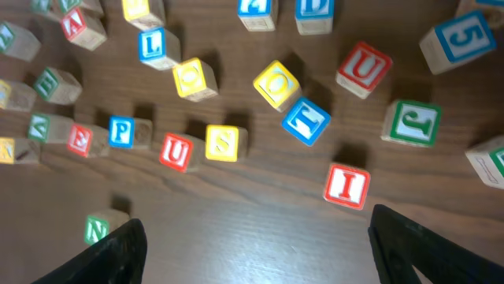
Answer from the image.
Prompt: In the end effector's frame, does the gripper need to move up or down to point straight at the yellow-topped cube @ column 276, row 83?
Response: up

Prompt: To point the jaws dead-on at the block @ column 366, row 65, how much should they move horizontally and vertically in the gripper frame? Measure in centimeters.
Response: right: 9.0 centimeters / up: 4.2 centimeters

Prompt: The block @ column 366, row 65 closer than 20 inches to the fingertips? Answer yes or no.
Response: yes

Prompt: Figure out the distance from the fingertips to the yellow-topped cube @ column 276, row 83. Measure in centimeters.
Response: approx. 15.0 centimeters

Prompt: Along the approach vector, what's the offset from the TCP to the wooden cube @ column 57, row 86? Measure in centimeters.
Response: approx. 21.5 centimeters

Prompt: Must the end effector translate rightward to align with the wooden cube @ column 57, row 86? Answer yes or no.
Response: no

